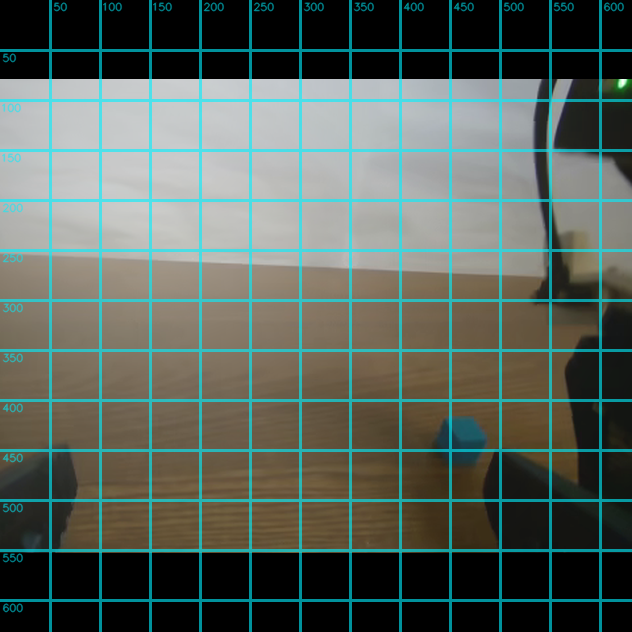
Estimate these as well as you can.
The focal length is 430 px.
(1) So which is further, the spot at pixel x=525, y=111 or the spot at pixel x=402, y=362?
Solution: the spot at pixel x=525, y=111
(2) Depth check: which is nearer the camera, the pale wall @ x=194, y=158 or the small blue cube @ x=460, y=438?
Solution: the small blue cube
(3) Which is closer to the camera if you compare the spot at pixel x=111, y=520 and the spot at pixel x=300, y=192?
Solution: the spot at pixel x=111, y=520
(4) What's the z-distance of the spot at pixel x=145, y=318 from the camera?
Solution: 18.4 inches
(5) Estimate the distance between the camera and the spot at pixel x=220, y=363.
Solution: 16.5 inches
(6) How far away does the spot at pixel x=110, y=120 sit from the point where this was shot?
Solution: 19.8 inches
